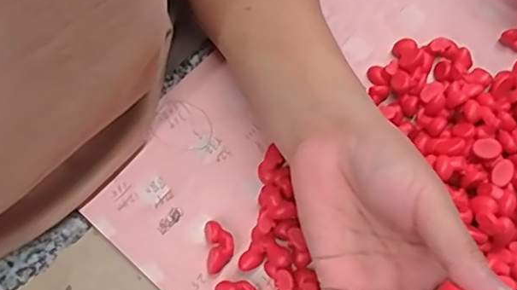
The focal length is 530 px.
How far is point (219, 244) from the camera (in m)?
0.321
